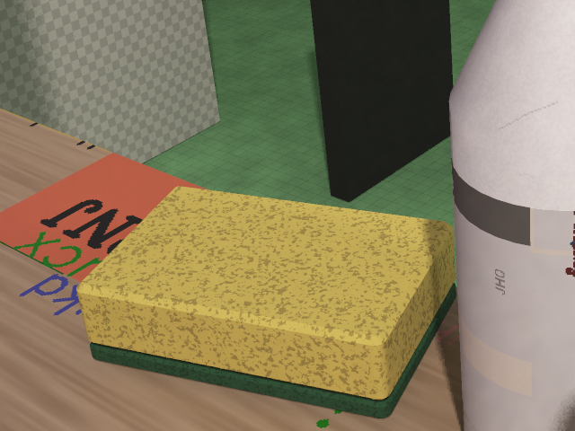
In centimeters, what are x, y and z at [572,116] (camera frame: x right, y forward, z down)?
(6.1, 26.1, -2.1)

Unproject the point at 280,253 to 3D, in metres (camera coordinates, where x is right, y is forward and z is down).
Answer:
(-0.002, 0.382, 0.012)

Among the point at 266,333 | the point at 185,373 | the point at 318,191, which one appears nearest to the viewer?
the point at 266,333

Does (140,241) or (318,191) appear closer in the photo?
(140,241)

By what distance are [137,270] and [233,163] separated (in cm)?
144.7

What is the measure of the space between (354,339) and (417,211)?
1317 millimetres

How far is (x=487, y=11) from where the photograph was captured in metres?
2.230

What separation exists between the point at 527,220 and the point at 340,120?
1352mm

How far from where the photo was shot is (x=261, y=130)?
1.911m

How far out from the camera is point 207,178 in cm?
179.6

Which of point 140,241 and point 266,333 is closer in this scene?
point 266,333

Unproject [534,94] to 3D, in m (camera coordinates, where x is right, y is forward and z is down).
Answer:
(0.053, 0.263, -0.026)

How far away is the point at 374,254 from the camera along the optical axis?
37.5 centimetres

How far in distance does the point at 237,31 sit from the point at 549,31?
2045 mm

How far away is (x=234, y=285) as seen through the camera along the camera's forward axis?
369 mm

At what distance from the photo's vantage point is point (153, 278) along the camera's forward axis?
0.377 metres

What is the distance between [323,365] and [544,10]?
13.3 cm

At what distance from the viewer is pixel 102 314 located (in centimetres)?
37.9

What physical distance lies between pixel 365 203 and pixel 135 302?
1.322 metres

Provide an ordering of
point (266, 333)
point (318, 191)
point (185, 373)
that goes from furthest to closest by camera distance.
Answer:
point (318, 191)
point (185, 373)
point (266, 333)

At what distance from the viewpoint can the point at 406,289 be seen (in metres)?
0.357

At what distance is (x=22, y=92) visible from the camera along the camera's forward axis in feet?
5.417

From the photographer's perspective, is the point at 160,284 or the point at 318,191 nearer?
the point at 160,284
